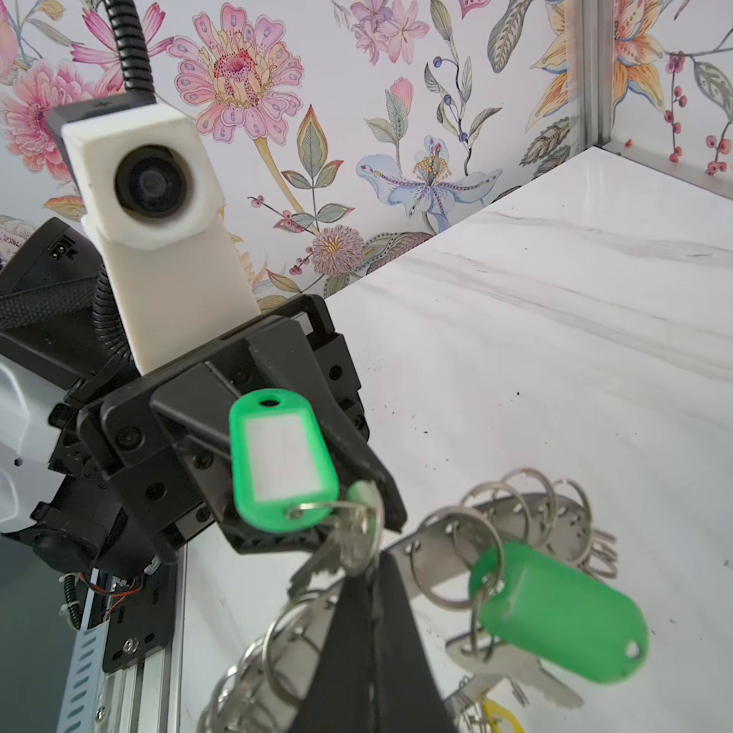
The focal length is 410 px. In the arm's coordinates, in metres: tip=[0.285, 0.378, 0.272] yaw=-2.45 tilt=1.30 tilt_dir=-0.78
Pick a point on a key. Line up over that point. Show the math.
Key: pixel (360, 539)
Spot straight below the gripper: (507, 727)
Offset right in the picture ≈ 0.003 m
Offset up in the picture ≈ 0.005 m
Picture right, in the arm's axes = (cos(yaw), sin(yaw)) = (cos(-2.45), sin(-2.45)) = (-0.770, -0.638)
Picture up, in the arm's axes = (-sin(yaw), cos(yaw)) = (0.638, -0.770)
Move = offset right × picture right + offset up × picture up = 0.003 × (-0.770, -0.638) + 0.005 × (0.638, -0.770) = (0.001, -0.006) m
Goal = tip + move = (0.285, 0.378) + (0.001, -0.006) = (0.286, 0.372) m
Distance to move = √(0.001² + (-0.006)²) = 0.006 m
Already lined up (within 0.02 m)? 0.006 < 0.02, so yes
